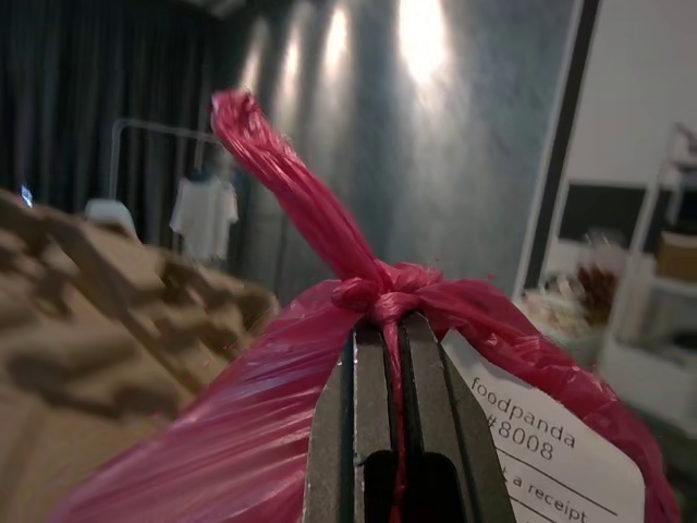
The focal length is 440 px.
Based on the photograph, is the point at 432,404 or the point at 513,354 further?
the point at 513,354

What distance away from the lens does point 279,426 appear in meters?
0.112

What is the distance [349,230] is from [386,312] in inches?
0.96

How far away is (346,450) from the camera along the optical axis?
0.224 ft

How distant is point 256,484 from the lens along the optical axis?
100 mm

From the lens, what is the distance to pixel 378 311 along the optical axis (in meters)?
0.102

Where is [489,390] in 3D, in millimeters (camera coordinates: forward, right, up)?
(117, 38, -35)

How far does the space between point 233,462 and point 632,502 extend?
9.7 centimetres

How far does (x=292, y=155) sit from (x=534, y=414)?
0.094 metres

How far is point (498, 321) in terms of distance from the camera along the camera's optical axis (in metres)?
0.125

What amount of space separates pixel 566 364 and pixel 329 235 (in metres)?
0.075

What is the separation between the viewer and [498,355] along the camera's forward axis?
12.1 centimetres

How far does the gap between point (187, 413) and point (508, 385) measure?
9.0cm

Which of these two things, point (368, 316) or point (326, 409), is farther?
point (368, 316)

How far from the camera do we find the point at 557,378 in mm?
119

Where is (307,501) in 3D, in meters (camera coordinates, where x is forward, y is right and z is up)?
(0.064, -0.006, -0.035)

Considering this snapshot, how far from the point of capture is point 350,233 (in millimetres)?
113

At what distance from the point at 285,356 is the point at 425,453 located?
2.56 inches

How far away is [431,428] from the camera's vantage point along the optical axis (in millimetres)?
71

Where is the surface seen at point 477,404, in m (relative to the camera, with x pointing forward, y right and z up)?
(0.077, 0.023, -0.026)
